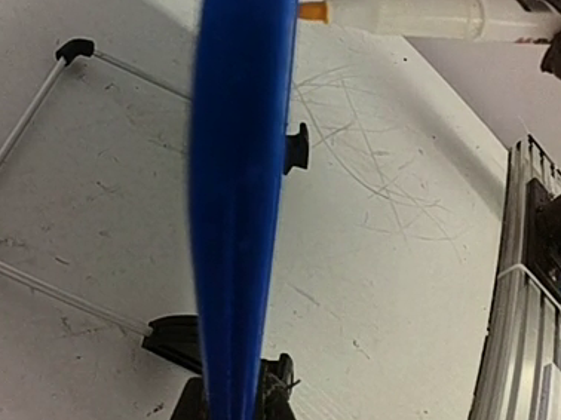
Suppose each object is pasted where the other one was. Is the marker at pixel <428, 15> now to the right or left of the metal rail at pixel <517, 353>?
right
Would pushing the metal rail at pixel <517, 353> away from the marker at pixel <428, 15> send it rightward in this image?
yes
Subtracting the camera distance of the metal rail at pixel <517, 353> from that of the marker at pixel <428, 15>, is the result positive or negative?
negative
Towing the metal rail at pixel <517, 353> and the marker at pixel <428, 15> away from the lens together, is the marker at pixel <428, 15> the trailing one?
yes
